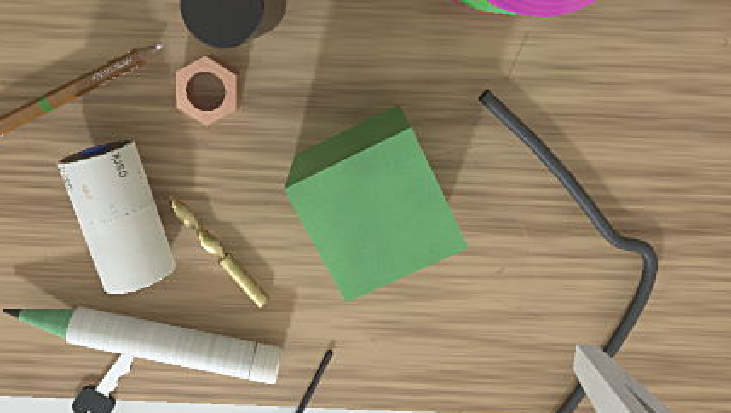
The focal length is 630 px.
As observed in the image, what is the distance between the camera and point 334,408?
0.332 meters

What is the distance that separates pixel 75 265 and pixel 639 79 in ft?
0.902

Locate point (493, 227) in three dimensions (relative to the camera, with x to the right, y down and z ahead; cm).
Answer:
(6.0, 1.0, 30.2)

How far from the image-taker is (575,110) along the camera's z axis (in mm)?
286

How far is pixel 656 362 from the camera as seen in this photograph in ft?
1.076

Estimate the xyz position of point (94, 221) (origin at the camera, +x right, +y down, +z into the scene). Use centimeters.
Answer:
(-11.4, 0.6, 26.1)

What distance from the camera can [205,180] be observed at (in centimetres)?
29.1

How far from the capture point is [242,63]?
0.274 metres

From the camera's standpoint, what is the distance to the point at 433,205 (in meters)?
0.242

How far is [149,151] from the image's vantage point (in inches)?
11.23

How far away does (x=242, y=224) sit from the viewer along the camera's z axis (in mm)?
298

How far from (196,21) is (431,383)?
218 millimetres
